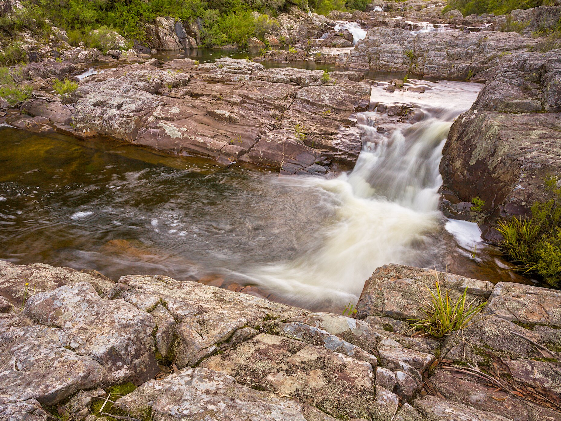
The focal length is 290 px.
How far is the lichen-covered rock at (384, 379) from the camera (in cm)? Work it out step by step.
Edge pixels: (375, 373), (396, 382)
Physical span ≈ 19.5 cm
Span in pixels = √((396 − 375)² + (382 − 373)²) = 23 px
Depth = focal length × physical span ÷ span in pixels = 290 × 19.5 ÷ 23 = 245.9 cm
